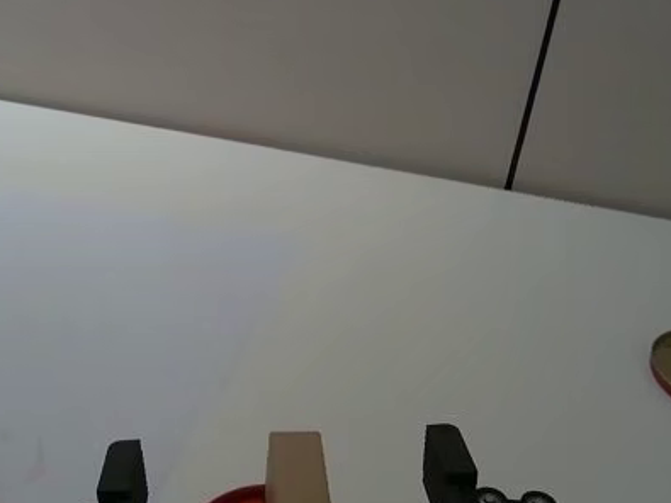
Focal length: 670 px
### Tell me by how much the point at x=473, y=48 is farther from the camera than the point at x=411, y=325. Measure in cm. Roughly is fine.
9

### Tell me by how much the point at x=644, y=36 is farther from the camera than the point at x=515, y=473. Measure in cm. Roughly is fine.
14

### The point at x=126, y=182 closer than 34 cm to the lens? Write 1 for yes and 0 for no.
0

